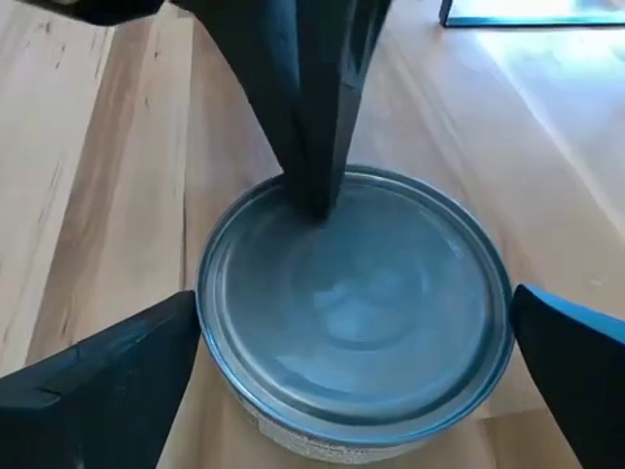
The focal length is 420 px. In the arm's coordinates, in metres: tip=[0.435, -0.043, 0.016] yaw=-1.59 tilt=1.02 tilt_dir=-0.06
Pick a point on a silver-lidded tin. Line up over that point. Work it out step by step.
Silver-lidded tin: at (353, 304)
Spot straight below the gripper: (361, 312)
Error right in the picture ≈ -0.002 m
Error up in the picture ≈ 0.002 m
Picture right, in the arm's axes = (cos(yaw), sin(yaw)) = (cos(-1.59), sin(-1.59)) = (-0.019, -1.000)
Picture up, in the arm's axes = (-sin(yaw), cos(yaw)) = (1.000, -0.019)
Move = error right × picture right + error up × picture up = -0.002 × (-0.019, -1.000) + 0.002 × (1.000, -0.019) = (0.002, 0.002) m
Goal = tip + move = (0.435, -0.043) + (0.002, 0.002) = (0.437, -0.041) m
Distance to move = √(0.002² + 0.002²) = 0.003 m
Lined up before the move (within 0.02 m)? 0.003 < 0.02, so yes
